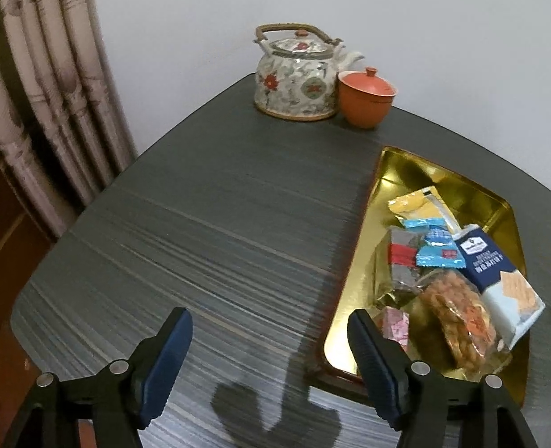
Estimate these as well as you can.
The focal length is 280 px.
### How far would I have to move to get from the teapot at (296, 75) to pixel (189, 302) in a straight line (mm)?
~306 mm

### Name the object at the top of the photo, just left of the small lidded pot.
It is a teapot with a floral pattern and a handle over the top.

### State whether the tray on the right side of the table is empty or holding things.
Holding several packets

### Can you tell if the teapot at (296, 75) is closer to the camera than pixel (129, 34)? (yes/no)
Yes

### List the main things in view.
A dark table, a patterned teapot, an orange lidded pot, a gold tray of packaged items, a curtain and black gripper parts are in view.

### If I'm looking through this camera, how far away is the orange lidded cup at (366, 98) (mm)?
~327 mm

